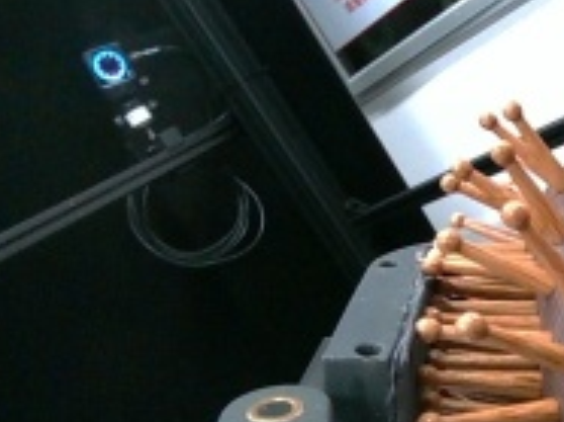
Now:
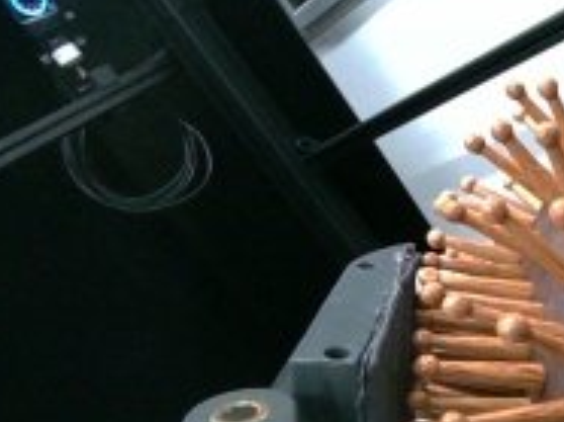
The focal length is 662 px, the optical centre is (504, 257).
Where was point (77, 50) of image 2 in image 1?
[148, 112]
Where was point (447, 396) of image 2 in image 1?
moved
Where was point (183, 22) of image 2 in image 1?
[248, 89]
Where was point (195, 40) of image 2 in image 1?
[258, 106]
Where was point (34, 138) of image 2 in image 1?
[104, 195]
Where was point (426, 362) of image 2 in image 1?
moved
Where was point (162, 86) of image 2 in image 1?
[223, 147]
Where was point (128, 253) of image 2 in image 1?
[180, 306]
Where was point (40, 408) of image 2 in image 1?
out of view
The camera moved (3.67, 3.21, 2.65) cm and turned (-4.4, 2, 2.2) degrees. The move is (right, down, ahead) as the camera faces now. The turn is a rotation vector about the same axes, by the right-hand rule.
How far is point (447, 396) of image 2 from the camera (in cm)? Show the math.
In image 1: it moved, so can't triangulate
Estimated depth ≈ 9.3 cm
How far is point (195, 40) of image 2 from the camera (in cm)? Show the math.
In image 1: (258, 106)
Lens distortion: small
With the camera's turn undone = (258, 106) rotated by (4.4, -2, -2.2) degrees = (219, 59)
Shift in x = 219 - 195 = 24 px
Pixels from centre = 219 - 504 = -285 px
Depth = (focal length × move right - pixels from centre × move ahead) / shift = (662 × 3.67 - (-285) × 2.65) / 24 = (2429.54 - (-755.25)) / 24 = 3184.79 / 24 = 132.7 cm
